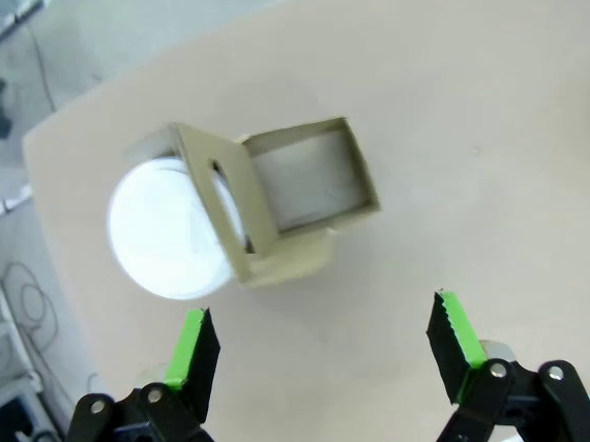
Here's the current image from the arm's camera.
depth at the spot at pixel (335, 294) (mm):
387
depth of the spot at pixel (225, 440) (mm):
414
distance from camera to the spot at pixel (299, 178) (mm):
382
